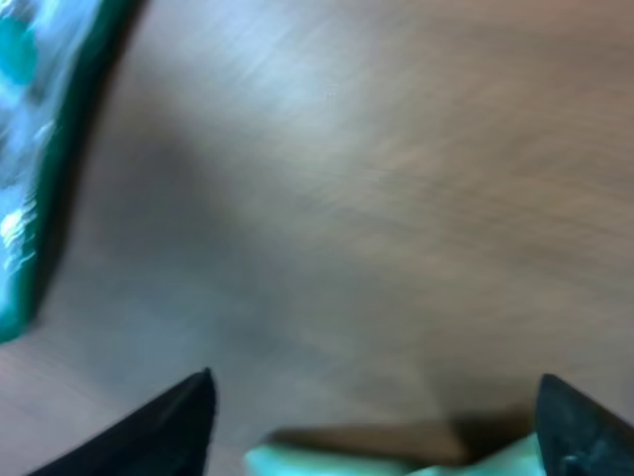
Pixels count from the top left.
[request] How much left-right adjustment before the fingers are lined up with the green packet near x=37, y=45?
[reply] left: 13.8 centimeters
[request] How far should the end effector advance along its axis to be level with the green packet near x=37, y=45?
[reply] about 11.6 centimeters
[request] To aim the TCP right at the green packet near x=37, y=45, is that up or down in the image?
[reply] up
